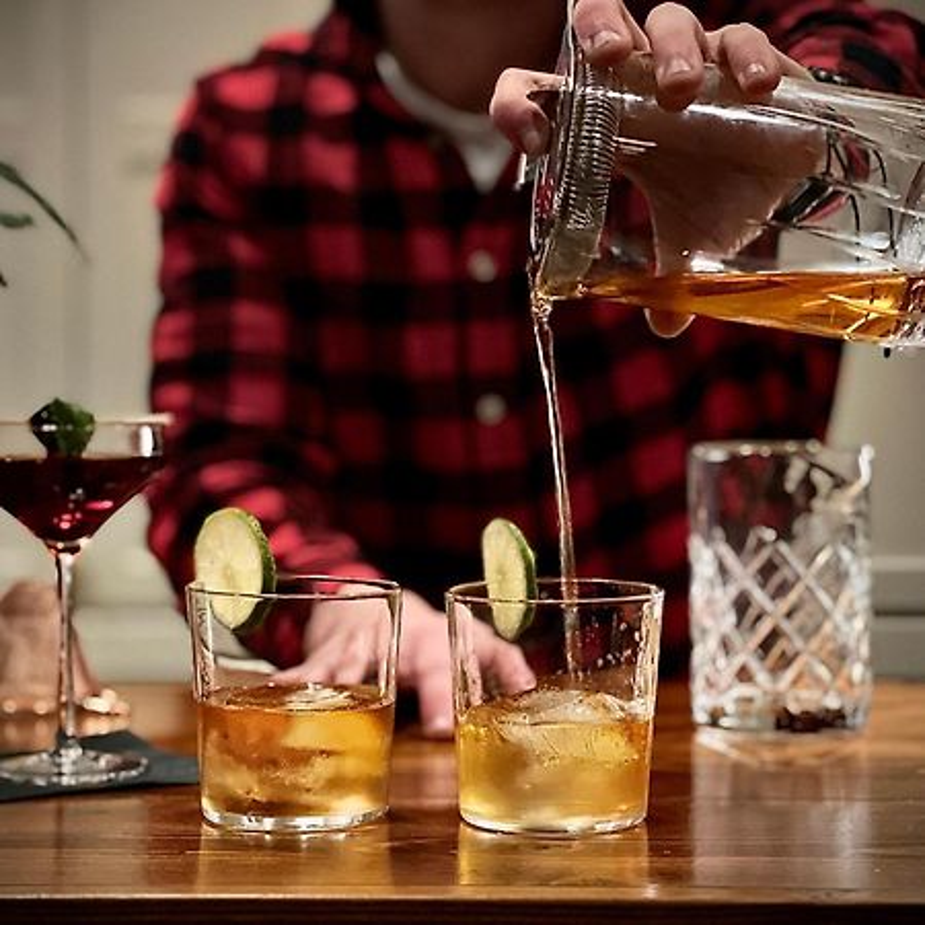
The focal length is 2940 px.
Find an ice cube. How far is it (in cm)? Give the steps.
Position in the image: (568, 726)
Edge pixels: (498, 720), (625, 734)
Span in the image = √((625 - 498)² + (734 - 720)²) = 128 px
Actual span ≈ 4.5 cm
Depth = focal length · actual span / span in the image = 2940 · 4.5 / 128 = 103.4 cm
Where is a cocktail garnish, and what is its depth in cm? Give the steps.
Position in the image: (508, 576)
Edge pixels: (502, 519), (514, 638)
Span in the image = √((514 - 502)² + (638 - 519)²) = 120 px
Actual span ≈ 4.4 cm
Depth = focal length · actual span / span in the image = 2940 · 4.4 / 120 = 107.8 cm
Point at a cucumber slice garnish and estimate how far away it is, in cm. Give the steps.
Position in the image: (235, 566)
Edge pixels: (225, 508), (247, 632)
Span in the image = √((247 - 225)² + (632 - 508)²) = 126 px
Actual span ≈ 4.6 cm
Depth = focal length · actual span / span in the image = 2940 · 4.6 / 126 = 107.3 cm
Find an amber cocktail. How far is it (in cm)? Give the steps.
Position in the image: (294, 716)
Edge pixels: (274, 829), (321, 578)
Span in the image = √((321 - 274)² + (829 - 578)²) = 255 px
Actual span ≈ 9.1 cm
Depth = focal length · actual span / span in the image = 2940 · 9.1 / 255 = 104.9 cm
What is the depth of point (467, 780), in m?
1.050
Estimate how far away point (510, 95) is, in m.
1.118
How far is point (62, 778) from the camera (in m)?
1.125
